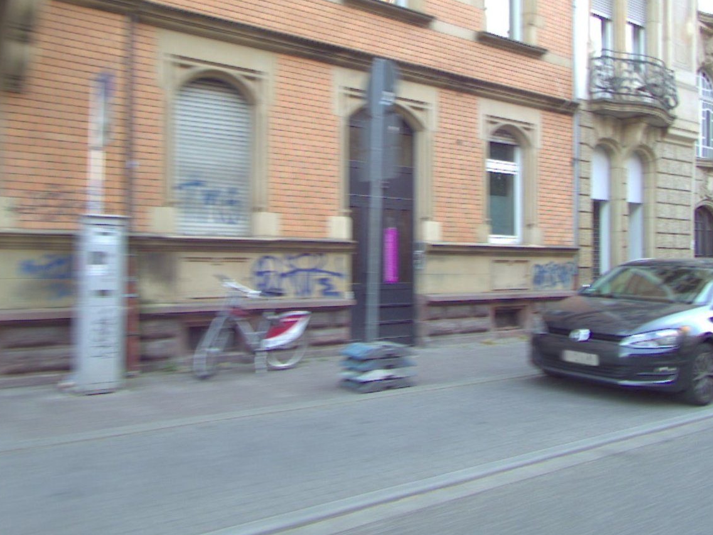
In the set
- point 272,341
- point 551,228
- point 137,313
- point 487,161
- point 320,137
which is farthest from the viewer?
point 551,228

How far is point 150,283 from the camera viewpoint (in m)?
7.08

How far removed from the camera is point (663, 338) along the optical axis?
6.69 meters

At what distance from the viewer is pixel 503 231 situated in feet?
37.8

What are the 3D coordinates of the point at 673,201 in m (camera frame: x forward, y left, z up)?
(14.80, -6.99, 1.42)

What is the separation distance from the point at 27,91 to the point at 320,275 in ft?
14.2

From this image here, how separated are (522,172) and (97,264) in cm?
809

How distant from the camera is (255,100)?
7.88 m

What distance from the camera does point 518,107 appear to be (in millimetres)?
11328

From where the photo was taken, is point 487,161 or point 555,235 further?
point 555,235

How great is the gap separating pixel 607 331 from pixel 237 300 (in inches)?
161

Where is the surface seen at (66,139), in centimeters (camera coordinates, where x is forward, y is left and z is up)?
(628, 311, 133)

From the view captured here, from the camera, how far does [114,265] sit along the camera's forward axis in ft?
20.0

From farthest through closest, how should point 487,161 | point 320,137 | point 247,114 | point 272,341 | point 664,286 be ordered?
1. point 487,161
2. point 664,286
3. point 320,137
4. point 247,114
5. point 272,341

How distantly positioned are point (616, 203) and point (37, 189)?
11.3m

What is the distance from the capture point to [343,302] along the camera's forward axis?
8769 mm

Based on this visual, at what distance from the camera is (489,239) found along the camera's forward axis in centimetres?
1136

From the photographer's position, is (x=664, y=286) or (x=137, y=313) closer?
(x=137, y=313)

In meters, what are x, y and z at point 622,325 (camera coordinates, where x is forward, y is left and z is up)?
(6.65, -2.64, -0.55)

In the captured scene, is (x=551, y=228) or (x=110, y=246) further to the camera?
(x=551, y=228)

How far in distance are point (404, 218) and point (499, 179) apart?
2765 mm

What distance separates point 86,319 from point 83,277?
16.1 inches

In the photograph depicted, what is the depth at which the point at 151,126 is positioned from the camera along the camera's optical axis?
277 inches
